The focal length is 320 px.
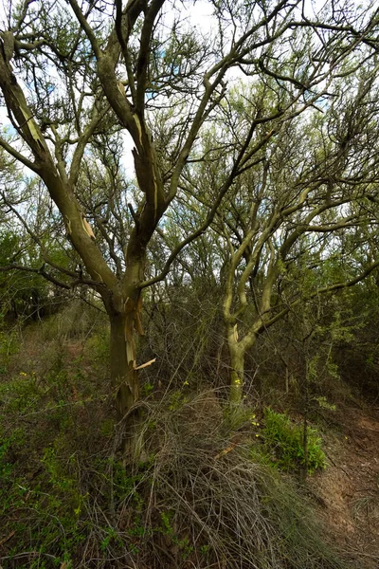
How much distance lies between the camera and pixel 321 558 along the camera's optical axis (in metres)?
2.78

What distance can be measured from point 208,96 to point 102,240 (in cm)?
388

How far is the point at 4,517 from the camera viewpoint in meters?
2.50

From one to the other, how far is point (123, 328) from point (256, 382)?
3.73 metres

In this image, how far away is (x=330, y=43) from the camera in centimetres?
371

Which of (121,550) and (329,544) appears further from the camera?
(329,544)

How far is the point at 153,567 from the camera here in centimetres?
253

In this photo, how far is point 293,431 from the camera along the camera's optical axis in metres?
4.43

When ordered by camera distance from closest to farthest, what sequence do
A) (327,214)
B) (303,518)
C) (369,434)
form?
(303,518) < (369,434) < (327,214)

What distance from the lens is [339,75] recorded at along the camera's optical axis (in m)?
3.81

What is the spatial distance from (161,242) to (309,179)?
376 centimetres

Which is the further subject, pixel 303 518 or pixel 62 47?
pixel 62 47

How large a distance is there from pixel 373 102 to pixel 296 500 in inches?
193

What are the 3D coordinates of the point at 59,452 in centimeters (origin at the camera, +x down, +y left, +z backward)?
(158, 122, -303)

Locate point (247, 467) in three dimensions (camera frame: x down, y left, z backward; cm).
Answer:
(176, -56, -312)

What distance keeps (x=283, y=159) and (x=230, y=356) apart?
3.35 m

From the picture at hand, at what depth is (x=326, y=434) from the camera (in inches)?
205

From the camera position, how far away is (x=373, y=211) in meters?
4.68

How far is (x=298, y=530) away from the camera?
2.90 metres

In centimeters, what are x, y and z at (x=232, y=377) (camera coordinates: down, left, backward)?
(138, -64, -479)

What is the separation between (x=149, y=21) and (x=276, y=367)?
225 inches

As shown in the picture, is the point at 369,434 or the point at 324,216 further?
the point at 324,216

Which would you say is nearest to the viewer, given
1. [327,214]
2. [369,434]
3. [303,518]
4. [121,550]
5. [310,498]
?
[121,550]
